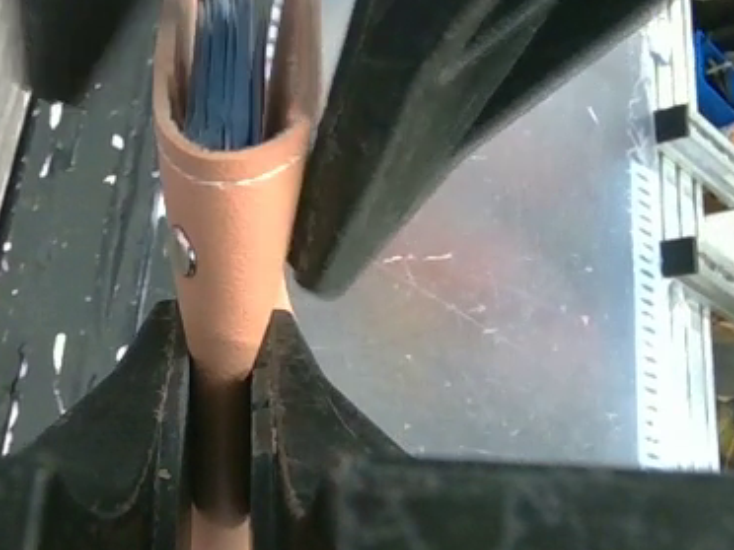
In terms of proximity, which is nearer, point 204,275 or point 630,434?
point 204,275

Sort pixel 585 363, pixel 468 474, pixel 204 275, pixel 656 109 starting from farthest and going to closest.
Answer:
1. pixel 656 109
2. pixel 585 363
3. pixel 204 275
4. pixel 468 474

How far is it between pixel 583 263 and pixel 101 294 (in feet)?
1.236

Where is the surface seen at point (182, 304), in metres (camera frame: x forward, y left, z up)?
(0.111, 0.025, -0.004)

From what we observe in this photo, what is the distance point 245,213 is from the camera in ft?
0.321

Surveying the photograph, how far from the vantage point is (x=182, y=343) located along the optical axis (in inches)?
4.58

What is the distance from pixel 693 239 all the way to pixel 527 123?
19.6cm

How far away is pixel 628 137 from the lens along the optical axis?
692 millimetres

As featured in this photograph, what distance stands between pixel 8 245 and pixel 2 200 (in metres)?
0.017

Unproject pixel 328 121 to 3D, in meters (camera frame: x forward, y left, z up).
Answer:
(0.099, 0.005, 0.018)

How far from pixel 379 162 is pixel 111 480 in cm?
4.9

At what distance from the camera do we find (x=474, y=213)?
1.691ft

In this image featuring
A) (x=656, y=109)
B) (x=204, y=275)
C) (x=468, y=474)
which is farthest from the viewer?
(x=656, y=109)

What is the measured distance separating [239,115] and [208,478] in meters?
0.055

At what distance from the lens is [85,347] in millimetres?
312

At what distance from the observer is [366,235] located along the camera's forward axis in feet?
0.375

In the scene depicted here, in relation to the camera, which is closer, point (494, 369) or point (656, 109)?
point (494, 369)

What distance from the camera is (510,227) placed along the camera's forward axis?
0.543m

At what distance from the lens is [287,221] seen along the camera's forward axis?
106 millimetres

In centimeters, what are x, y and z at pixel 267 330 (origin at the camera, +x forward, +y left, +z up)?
(12.1, 1.4, -0.8)

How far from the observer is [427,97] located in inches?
3.84

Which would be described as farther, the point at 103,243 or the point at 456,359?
the point at 456,359

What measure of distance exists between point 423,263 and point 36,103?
23.1 cm
